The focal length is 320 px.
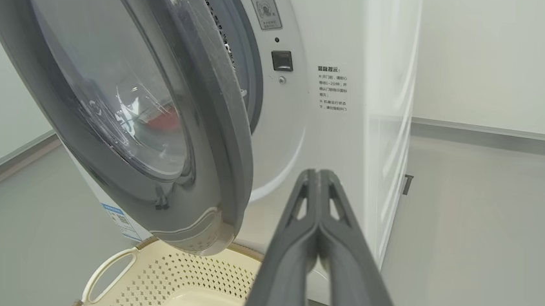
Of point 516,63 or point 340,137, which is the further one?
point 516,63

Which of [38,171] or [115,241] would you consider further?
[38,171]

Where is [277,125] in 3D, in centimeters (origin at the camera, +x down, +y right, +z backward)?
(-3.4, 0.7, -39.9)

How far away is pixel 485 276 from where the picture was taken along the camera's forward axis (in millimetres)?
559

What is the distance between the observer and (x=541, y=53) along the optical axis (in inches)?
27.92

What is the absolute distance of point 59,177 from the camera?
3.811 feet

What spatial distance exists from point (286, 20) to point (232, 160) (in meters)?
0.15

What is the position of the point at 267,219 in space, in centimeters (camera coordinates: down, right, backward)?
(10.4, -0.7, -48.7)

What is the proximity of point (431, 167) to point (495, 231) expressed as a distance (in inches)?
10.45

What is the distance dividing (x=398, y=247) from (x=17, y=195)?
120.2 centimetres

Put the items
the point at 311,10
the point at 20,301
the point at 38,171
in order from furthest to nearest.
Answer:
the point at 38,171 > the point at 20,301 > the point at 311,10

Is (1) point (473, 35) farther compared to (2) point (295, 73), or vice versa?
(1) point (473, 35)

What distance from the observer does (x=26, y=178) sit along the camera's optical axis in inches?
44.86

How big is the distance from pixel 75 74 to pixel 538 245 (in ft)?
3.02

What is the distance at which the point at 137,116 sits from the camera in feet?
1.78

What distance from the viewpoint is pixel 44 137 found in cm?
116.9

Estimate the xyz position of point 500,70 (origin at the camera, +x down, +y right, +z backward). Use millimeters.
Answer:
(-217, 589, -769)

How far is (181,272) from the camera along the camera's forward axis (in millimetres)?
635

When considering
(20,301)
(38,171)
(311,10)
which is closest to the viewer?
(311,10)

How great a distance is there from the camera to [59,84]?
1.711ft

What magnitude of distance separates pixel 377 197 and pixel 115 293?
46.6 centimetres

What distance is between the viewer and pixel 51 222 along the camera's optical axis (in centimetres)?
94.5

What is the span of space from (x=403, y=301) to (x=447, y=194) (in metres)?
0.35
